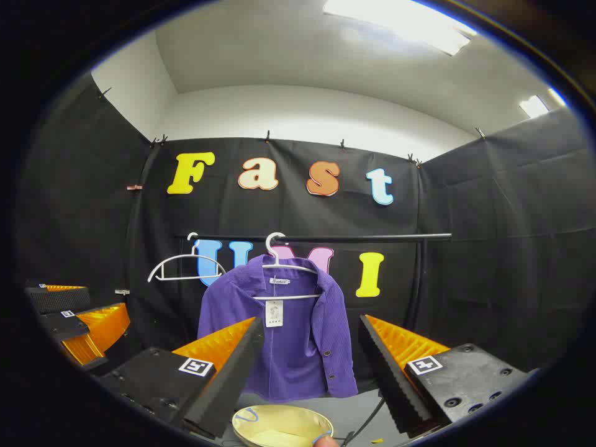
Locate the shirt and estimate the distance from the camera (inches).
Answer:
(296, 335), 19.5 inches
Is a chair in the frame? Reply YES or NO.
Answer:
NO
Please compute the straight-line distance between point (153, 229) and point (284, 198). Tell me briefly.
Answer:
~32.3 inches
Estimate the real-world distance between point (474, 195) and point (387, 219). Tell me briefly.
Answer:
24.2 inches
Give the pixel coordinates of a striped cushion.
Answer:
I'd need a view that shows the striped cushion, and this one doesn't.
